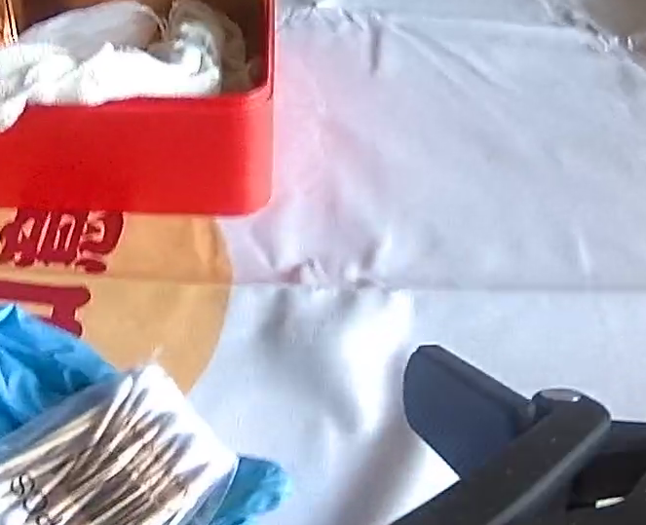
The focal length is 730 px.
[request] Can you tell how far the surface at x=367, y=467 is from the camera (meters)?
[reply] 0.238 meters
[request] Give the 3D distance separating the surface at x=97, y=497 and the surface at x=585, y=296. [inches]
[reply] 8.2 inches
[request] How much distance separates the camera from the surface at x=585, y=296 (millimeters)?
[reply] 297 millimeters
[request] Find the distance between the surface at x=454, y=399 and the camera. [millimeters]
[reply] 118 millimeters
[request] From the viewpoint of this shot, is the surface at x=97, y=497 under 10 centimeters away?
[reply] no
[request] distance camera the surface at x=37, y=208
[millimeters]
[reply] 322 millimeters
